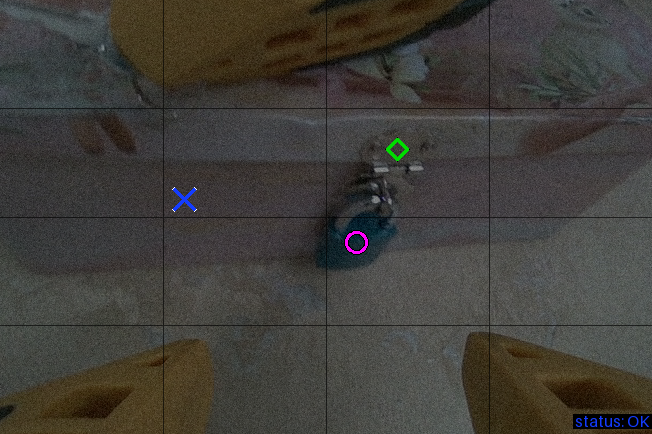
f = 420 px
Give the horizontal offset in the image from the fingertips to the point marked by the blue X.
left: 1.7 inches
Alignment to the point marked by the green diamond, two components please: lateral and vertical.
right: 0.7 inches, up: 1.3 inches
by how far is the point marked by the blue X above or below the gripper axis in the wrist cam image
up: 0.7 inches
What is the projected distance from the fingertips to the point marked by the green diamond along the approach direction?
1.7 inches
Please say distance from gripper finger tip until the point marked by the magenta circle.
2.1 inches
